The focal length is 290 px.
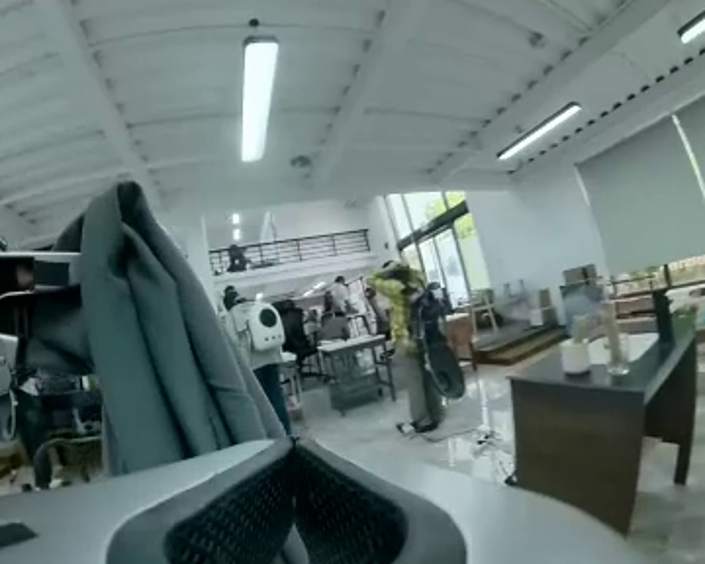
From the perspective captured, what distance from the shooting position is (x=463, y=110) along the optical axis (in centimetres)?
297.2

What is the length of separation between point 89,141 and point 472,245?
544.5 centimetres

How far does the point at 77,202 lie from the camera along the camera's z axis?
2.389 m

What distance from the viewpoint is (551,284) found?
4.656 m

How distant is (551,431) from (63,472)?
3835 millimetres

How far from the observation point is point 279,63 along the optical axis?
1.817 meters

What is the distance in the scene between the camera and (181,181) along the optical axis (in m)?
2.851

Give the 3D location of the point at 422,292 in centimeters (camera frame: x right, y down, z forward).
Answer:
(56.9, 8.5, 243.6)

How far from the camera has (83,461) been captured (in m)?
1.972

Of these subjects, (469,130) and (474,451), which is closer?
(474,451)

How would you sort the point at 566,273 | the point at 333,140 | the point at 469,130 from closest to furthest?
the point at 333,140
the point at 469,130
the point at 566,273

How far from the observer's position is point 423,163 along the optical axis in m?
4.092

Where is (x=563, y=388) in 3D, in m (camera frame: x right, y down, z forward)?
(0.650, 0.310, 0.803)

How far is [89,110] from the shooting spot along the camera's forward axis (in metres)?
1.474

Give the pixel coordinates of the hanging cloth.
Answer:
(141,329)

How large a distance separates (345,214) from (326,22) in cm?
374.4

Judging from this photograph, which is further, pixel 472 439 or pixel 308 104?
pixel 308 104

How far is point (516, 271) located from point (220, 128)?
5021mm
